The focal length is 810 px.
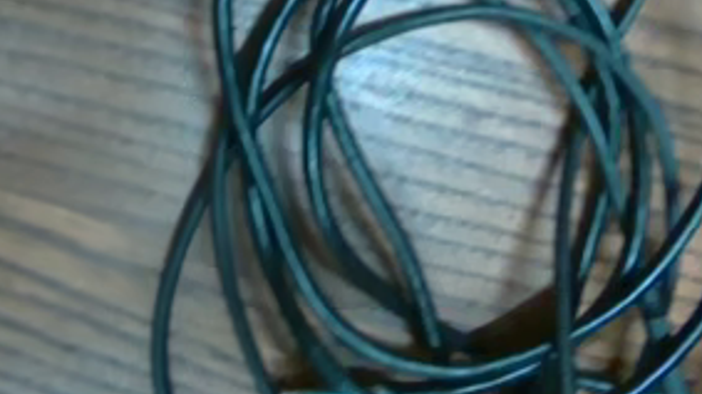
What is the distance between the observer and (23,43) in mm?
181

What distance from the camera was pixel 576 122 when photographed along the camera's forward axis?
21.4 cm

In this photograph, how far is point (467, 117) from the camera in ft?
0.682

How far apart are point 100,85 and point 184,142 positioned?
0.93 inches

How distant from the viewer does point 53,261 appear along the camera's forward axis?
190 mm

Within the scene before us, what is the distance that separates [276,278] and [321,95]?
0.045 metres

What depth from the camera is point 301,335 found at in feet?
0.653

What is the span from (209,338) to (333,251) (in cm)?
3.7

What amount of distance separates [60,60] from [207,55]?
0.110ft

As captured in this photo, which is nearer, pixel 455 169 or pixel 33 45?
pixel 33 45

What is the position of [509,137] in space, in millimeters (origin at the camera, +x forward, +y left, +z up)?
(211, -41, 16)

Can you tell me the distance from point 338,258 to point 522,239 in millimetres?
50

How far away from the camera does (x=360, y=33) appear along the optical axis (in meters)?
0.197

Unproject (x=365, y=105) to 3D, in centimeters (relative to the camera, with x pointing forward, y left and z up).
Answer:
(20.1, -0.4, 2.3)

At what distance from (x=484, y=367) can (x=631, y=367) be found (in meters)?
0.048

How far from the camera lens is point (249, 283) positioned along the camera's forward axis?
201 mm

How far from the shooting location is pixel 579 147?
0.704ft

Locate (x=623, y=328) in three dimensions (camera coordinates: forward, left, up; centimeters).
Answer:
(22.6, -7.5, -3.6)

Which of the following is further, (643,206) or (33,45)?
(643,206)

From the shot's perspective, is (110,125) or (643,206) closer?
(110,125)

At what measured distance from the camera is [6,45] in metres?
0.181
